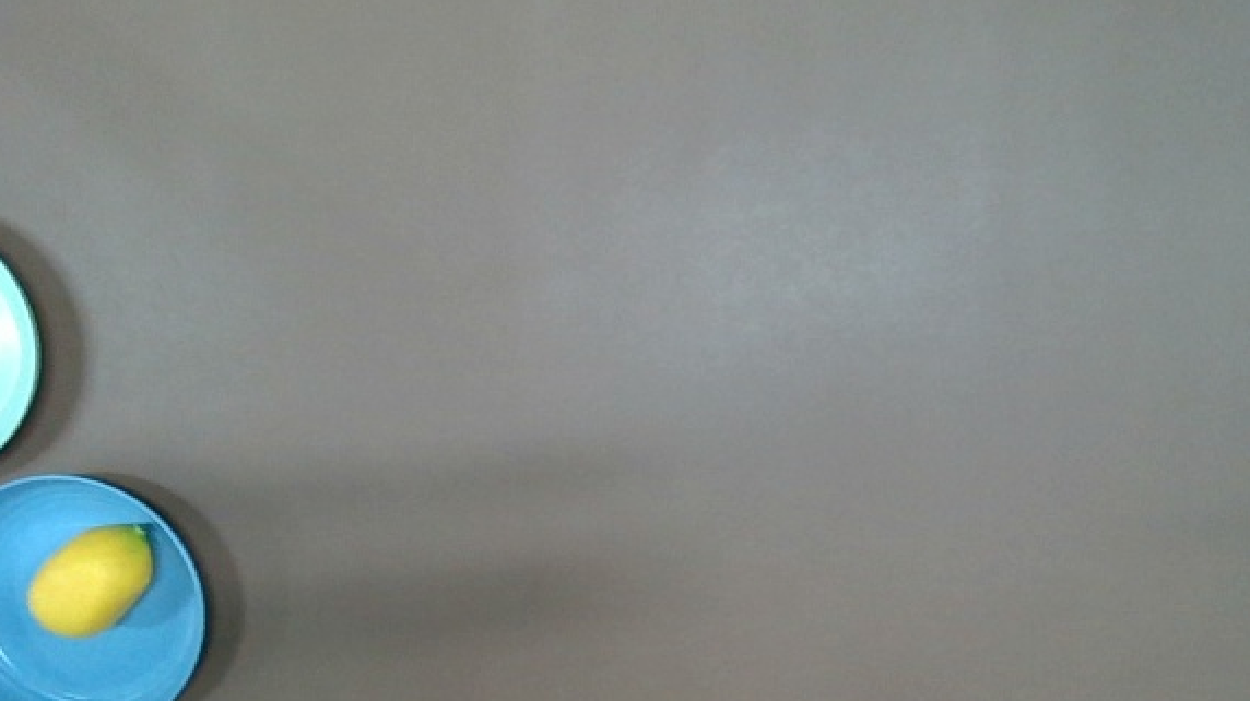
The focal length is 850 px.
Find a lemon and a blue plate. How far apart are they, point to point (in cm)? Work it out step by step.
Lemon: at (90, 577), depth ≈ 57.2 cm
Blue plate: at (136, 675), depth ≈ 63.4 cm
Difference in the image plane ≈ 8.4 cm
Depth difference = 63.4 − 57.2 = 6.2 cm
Total distance = √(difference in the image plane² + depth difference²) = √(8.4² + 6.2²) = 10.4 cm
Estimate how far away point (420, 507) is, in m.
0.623
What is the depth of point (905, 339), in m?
0.605
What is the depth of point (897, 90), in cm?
58.2
